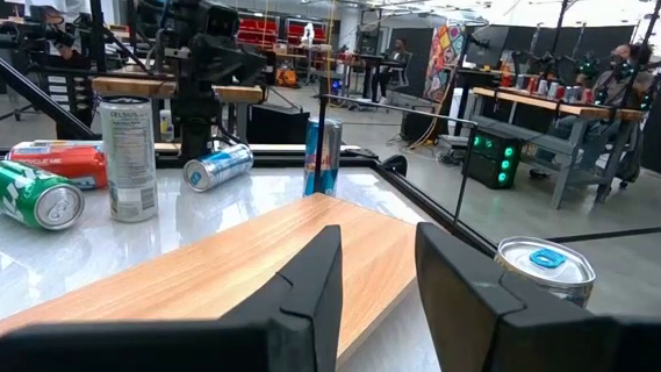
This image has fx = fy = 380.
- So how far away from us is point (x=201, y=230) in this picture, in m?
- About 0.49 m from the camera.
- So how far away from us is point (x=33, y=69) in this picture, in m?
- About 2.36 m from the camera.
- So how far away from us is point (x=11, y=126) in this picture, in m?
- About 3.07 m from the camera.
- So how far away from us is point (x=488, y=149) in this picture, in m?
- About 3.35 m from the camera.
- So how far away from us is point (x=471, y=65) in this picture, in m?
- About 3.56 m from the camera.
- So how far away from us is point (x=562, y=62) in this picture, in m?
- About 3.11 m from the camera.
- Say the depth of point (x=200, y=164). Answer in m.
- Around 0.59 m.
